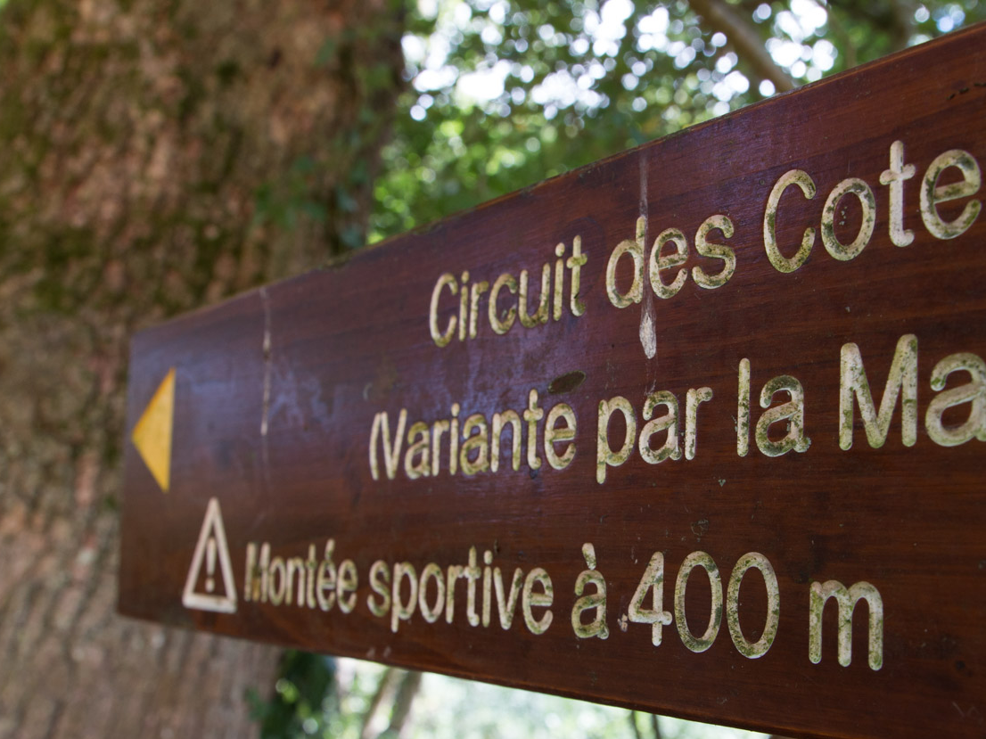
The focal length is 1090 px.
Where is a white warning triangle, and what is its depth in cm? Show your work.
Pixel: (211, 568)
Edge pixels: (211, 609), (213, 499)
Apparent span = √((213 - 211)² + (609 - 499)²) = 110 px
Actual span ≈ 5.3 cm
Distance from the camera = focal length · actual span / apparent span = 1090 · 5.3 / 110 = 52.5 cm
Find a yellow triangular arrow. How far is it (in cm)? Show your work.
Pixel: (157, 431)
Edge pixels: (160, 488), (166, 373)
Apparent span = √((166 - 160)² + (488 - 373)²) = 115 px
Actual span ≈ 6.0 cm
Distance from the camera = focal length · actual span / apparent span = 1090 · 6.0 / 115 = 56.9 cm
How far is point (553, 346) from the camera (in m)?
0.39
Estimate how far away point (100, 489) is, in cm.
78.7
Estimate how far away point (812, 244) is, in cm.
33.5
